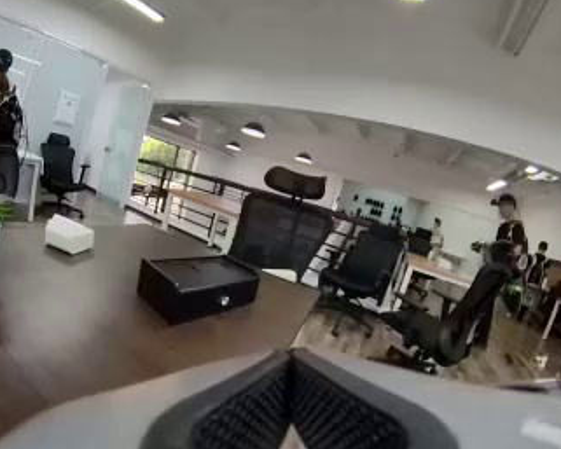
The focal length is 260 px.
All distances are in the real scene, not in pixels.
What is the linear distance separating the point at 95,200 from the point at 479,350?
20.391 ft

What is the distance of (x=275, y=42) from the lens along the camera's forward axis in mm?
3156

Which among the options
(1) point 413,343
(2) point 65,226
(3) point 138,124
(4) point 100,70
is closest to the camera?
(2) point 65,226

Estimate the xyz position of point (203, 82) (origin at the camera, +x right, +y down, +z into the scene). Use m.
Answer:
(-1.208, -2.227, 3.759)

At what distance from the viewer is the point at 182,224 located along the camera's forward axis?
4.161 metres

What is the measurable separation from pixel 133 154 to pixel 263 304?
4.579 m

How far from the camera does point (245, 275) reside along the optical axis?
62.4 centimetres

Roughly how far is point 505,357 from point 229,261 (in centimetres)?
357.5

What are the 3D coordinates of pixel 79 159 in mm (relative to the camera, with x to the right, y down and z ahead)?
(-3114, -1005, 3450)

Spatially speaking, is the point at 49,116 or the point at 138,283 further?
the point at 49,116

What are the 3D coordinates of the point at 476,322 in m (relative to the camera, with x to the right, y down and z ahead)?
(1.204, 0.605, 1.346)

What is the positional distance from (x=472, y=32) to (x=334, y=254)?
9.522 feet

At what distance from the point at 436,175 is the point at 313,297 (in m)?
4.448

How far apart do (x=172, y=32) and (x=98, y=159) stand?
2630 millimetres

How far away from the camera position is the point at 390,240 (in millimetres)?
2585

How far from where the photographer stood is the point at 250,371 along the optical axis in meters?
0.084

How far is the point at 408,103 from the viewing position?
2536 millimetres

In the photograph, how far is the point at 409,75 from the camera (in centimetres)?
248.1

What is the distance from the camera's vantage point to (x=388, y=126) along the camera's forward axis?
2.688m

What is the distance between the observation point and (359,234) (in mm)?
2691

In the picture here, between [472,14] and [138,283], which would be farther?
[472,14]

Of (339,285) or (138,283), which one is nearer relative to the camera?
(138,283)

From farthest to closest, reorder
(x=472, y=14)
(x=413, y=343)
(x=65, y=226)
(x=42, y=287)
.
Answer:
(x=472, y=14)
(x=413, y=343)
(x=65, y=226)
(x=42, y=287)
